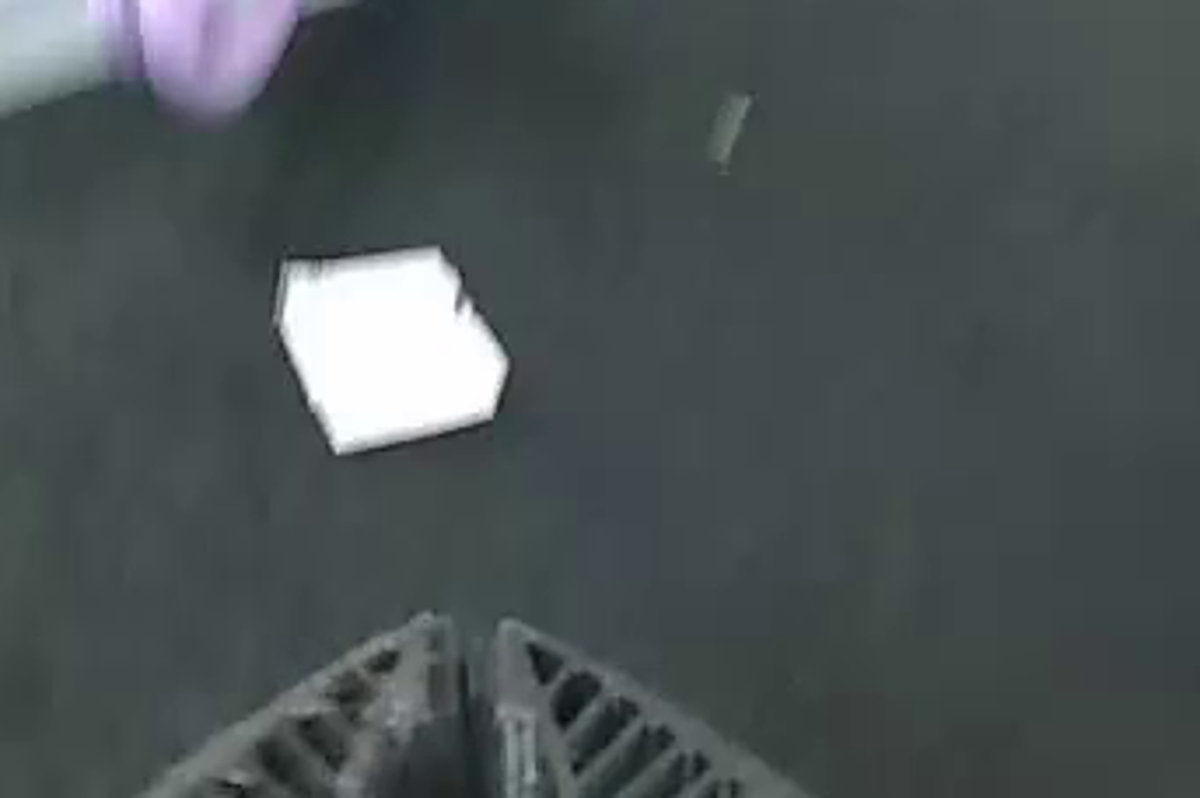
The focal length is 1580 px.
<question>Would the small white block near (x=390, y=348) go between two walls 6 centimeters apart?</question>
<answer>yes</answer>
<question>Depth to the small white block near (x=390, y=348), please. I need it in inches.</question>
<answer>about 8.5 inches</answer>
